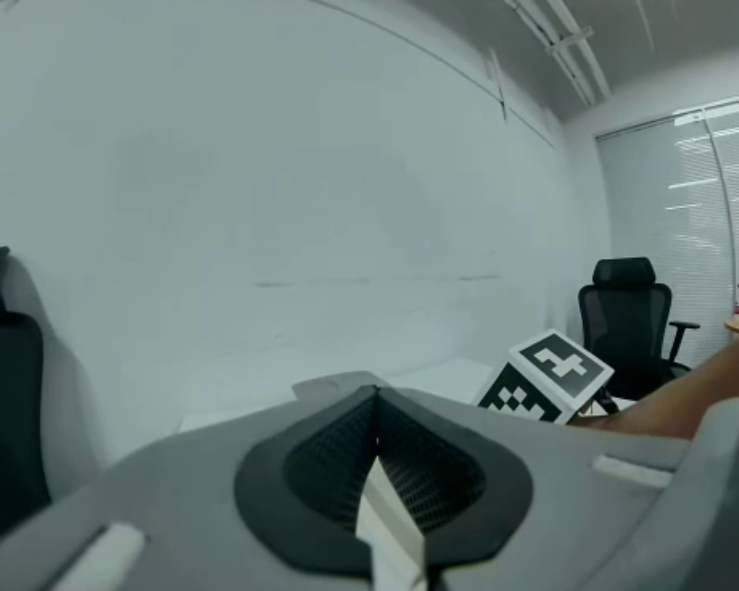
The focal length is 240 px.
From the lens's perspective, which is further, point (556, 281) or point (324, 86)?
point (556, 281)

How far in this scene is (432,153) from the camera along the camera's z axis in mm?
834

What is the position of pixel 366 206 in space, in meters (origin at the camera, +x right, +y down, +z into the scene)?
(-0.011, -0.271, 0.710)

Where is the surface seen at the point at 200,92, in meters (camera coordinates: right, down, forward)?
(-0.464, -0.529, 0.447)

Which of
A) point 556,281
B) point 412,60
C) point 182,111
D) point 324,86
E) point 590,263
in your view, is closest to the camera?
point 182,111

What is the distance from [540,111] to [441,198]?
1.769 m

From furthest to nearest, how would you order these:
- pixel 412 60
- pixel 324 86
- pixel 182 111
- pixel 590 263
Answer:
pixel 590 263 → pixel 412 60 → pixel 324 86 → pixel 182 111

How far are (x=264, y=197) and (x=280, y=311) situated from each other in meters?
0.298

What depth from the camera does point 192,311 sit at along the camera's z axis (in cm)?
50.5

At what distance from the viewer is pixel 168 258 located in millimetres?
471

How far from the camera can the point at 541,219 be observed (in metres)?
1.311

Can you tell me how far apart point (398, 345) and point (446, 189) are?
62.5 centimetres

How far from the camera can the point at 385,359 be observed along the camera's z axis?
2.500ft

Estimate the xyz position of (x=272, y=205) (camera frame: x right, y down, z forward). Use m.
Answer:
(-0.253, -0.230, 0.581)

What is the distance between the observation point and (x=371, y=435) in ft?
0.346

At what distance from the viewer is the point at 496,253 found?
1044 mm

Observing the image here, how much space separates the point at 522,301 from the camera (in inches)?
46.41

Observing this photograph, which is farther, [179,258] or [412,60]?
[412,60]

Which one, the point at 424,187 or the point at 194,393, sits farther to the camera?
the point at 424,187

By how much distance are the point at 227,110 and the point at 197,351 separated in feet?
2.056

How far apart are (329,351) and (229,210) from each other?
45.4 centimetres

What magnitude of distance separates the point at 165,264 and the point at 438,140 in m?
1.018

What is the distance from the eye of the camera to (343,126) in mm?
656
